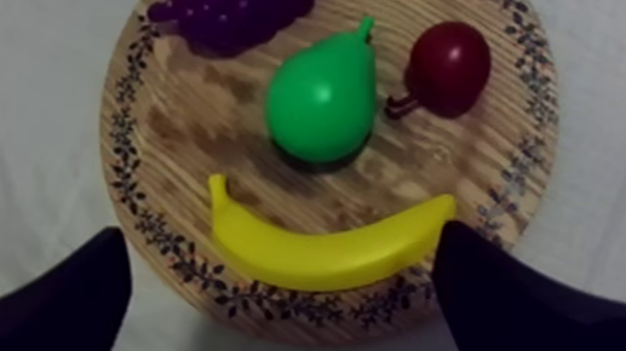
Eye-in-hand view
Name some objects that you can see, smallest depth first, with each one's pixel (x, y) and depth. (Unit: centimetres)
green toy pear: [320, 108]; 25.5 cm
dark red toy cherry: [448, 69]; 25.6 cm
yellow toy banana: [265, 252]; 26.3 cm

